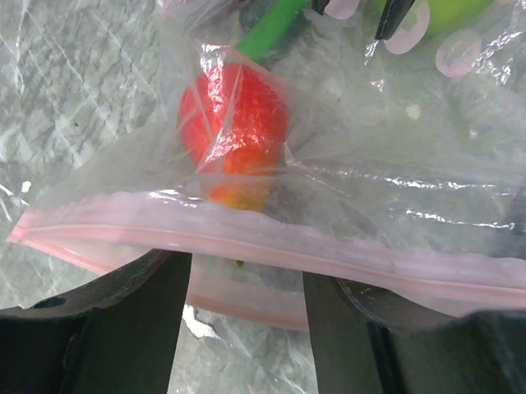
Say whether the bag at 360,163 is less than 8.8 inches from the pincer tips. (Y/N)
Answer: Y
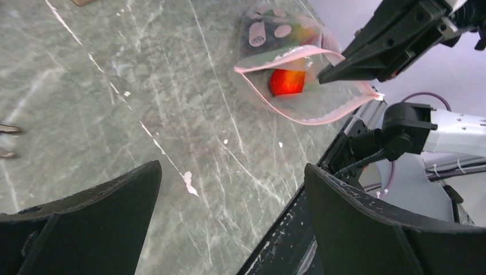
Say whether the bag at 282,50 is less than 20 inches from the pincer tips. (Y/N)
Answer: Y
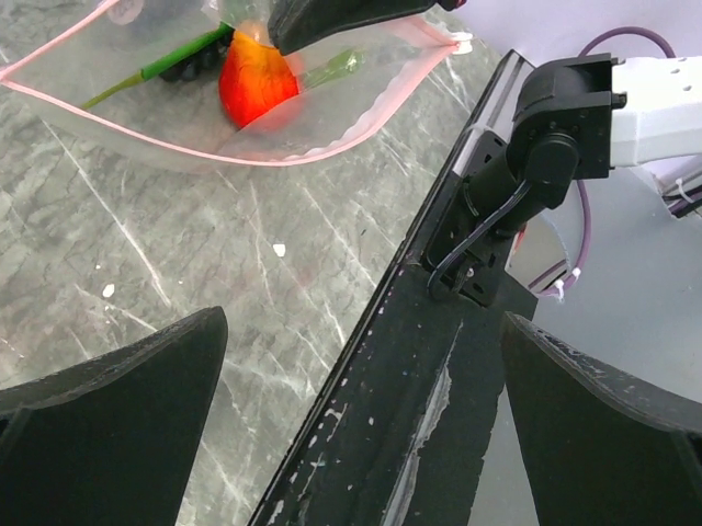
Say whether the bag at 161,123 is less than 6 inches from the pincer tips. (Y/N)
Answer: N
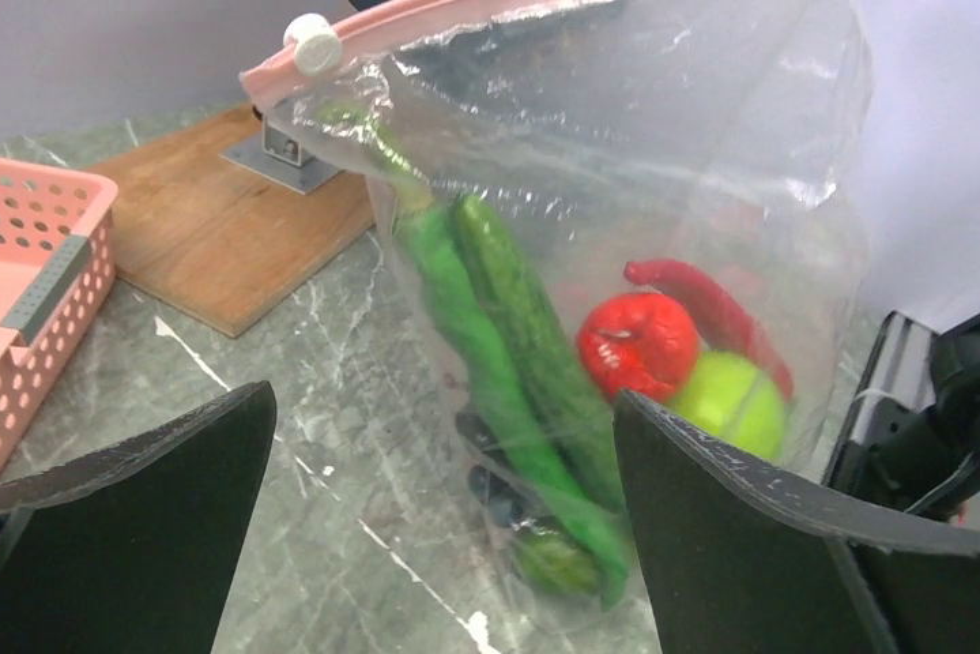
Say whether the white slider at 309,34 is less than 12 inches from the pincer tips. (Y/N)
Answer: Y
